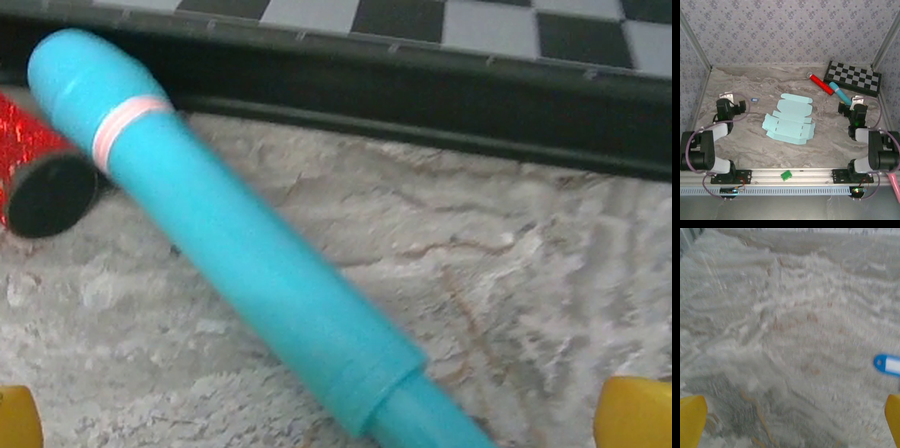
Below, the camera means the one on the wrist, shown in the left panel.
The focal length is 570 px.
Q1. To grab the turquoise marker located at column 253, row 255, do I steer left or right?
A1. Left, that's it.

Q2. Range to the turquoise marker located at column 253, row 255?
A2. 180 millimetres or so.

